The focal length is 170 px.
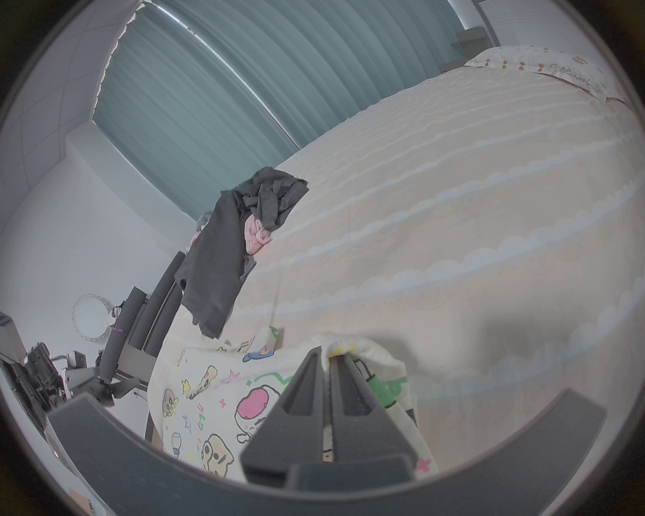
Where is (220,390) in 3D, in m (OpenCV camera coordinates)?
(-0.078, 0.102, 0.101)

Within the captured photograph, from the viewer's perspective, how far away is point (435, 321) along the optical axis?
9.9 cm

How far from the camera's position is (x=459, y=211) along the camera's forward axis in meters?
0.13

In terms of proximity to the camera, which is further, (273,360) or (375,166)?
(375,166)

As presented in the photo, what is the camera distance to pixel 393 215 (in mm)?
180

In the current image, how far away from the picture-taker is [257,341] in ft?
0.53

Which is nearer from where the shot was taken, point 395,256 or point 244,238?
point 395,256

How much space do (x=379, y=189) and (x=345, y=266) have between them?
0.13m

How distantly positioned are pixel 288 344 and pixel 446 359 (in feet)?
0.46

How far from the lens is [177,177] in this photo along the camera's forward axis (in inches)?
57.96

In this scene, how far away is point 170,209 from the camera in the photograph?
1697mm

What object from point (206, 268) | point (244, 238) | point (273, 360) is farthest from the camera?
point (244, 238)

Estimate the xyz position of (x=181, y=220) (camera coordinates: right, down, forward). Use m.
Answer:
(-1.778, -0.481, 1.811)

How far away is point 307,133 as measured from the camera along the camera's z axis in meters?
1.19

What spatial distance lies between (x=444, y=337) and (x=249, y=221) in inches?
15.84

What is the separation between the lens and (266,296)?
0.783 ft

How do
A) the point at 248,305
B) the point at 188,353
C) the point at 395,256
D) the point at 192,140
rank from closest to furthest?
the point at 395,256
the point at 188,353
the point at 248,305
the point at 192,140

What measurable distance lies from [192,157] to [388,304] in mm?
2071

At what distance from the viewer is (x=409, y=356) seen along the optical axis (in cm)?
9.7

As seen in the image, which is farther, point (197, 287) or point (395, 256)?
point (197, 287)

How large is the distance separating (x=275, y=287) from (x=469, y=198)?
25.2cm

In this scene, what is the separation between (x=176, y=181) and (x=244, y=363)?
2.31 m

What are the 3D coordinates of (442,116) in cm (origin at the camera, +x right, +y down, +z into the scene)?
(24.9, -29.3, 24.9)
